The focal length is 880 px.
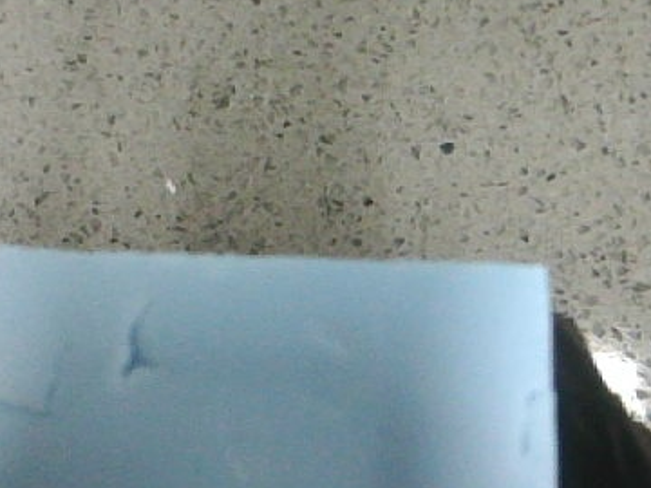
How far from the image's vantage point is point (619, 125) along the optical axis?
0.695 ft

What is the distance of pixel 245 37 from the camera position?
0.226 meters

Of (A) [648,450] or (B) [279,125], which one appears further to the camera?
(B) [279,125]

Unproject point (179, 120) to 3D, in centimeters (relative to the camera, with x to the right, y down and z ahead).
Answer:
(-3.7, -3.1, 22.3)

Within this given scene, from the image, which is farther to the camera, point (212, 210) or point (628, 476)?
point (212, 210)

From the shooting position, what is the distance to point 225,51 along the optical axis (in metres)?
0.226

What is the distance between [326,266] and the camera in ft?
0.292

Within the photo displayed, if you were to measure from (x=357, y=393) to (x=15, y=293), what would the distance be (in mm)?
36

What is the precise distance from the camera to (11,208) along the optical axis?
0.222 meters

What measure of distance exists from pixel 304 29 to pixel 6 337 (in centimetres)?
15.3

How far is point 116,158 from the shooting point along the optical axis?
22.2 centimetres

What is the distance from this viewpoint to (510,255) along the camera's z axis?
0.681ft

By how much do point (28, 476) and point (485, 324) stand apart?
0.046 meters

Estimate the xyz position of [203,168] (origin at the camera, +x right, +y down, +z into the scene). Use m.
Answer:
(-0.030, -0.019, 0.219)

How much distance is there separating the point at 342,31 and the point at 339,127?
2.6 centimetres

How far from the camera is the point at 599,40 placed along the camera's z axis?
8.54 inches

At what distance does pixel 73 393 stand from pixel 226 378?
0.049ft

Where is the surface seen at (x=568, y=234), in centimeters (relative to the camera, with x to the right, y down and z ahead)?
(5.6, -0.2, 20.7)

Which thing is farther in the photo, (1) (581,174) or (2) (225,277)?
(1) (581,174)

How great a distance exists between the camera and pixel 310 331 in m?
0.087
